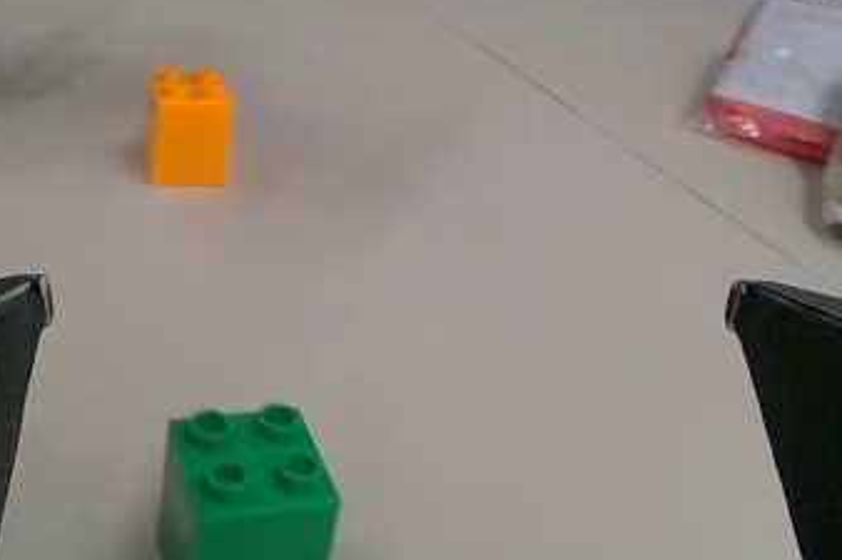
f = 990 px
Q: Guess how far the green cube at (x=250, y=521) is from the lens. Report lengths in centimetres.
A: around 19.5 cm
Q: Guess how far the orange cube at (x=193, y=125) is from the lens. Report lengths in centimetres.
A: around 37.8 cm
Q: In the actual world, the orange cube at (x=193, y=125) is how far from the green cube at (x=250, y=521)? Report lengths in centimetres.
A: around 21.1 cm
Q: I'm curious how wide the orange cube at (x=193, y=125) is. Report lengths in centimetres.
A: around 3.2 cm
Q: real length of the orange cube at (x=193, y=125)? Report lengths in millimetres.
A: around 46 mm
